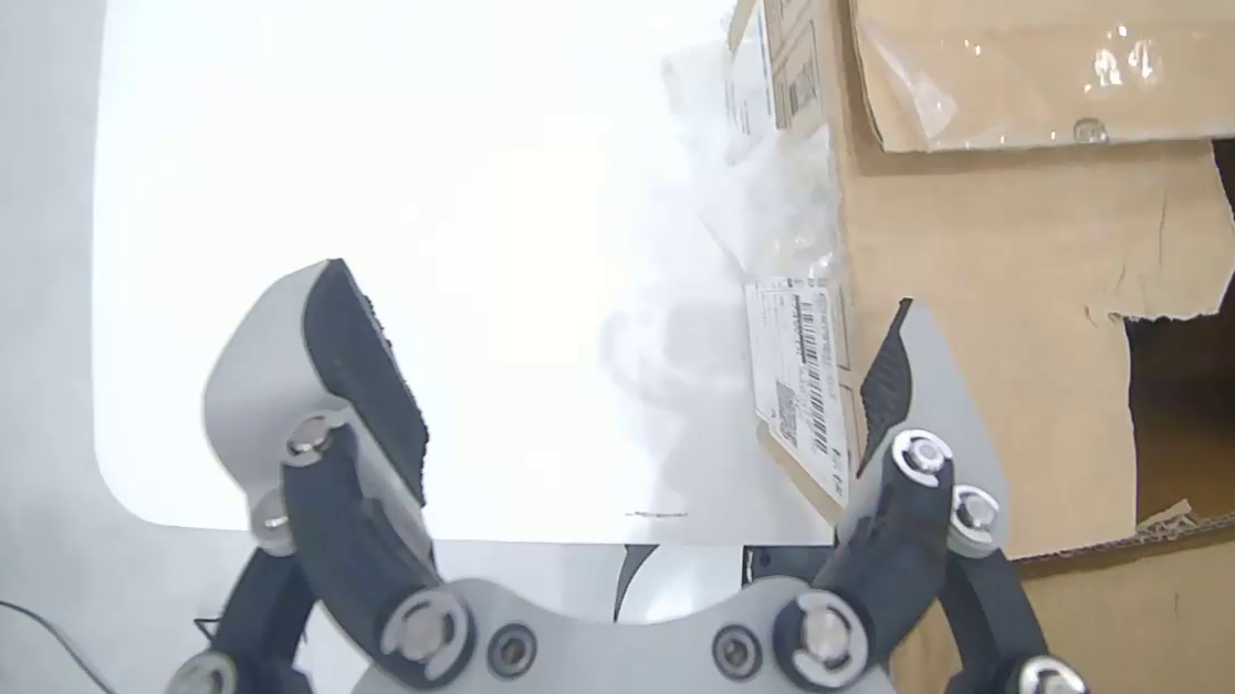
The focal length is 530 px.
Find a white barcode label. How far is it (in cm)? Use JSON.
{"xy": [798, 401], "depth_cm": 21.4}
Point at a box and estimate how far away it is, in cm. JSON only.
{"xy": [1064, 41], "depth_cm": 14.7}
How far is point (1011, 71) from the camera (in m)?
0.145
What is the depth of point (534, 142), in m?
0.317
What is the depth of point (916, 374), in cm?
9.9
